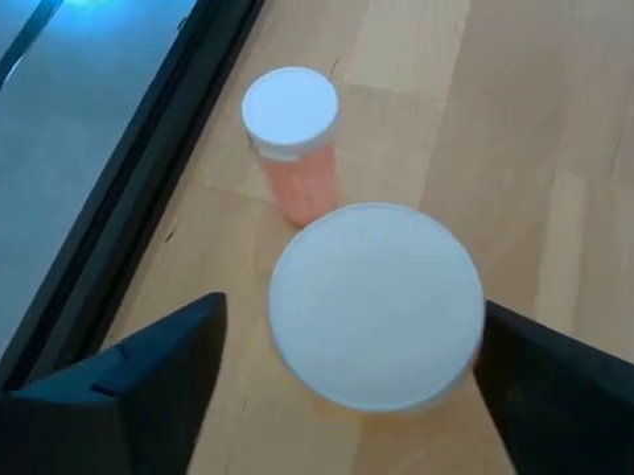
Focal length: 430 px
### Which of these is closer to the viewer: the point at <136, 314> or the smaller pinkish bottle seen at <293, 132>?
That's the smaller pinkish bottle seen at <293, 132>.

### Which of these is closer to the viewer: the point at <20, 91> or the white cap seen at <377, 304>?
That's the white cap seen at <377, 304>.

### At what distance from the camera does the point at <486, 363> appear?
9.5 cm.

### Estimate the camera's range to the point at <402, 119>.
Depth: 18.3 cm.

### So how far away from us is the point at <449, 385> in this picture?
8.3 cm from the camera.

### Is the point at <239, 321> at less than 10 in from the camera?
Yes.

